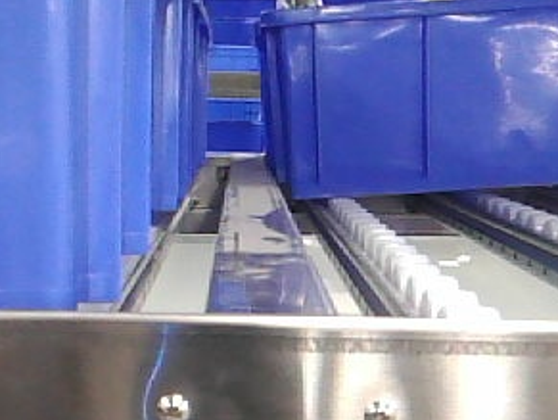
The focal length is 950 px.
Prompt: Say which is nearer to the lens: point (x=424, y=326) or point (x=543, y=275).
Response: Point (x=424, y=326)

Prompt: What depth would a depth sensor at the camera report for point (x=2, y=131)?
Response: Roughly 26.1 centimetres

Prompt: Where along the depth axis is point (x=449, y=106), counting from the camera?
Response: Roughly 86.5 centimetres

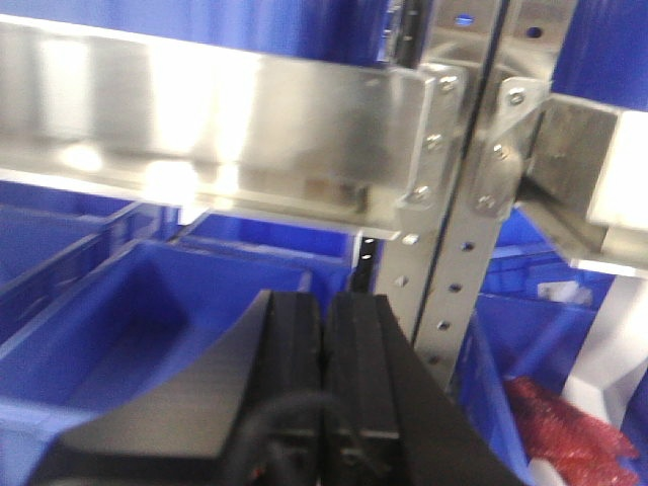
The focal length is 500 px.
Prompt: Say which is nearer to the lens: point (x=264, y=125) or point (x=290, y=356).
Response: Point (x=290, y=356)

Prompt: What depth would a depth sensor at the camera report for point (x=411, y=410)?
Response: Roughly 7.8 centimetres

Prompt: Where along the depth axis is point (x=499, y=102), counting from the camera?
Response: Roughly 41.2 centimetres

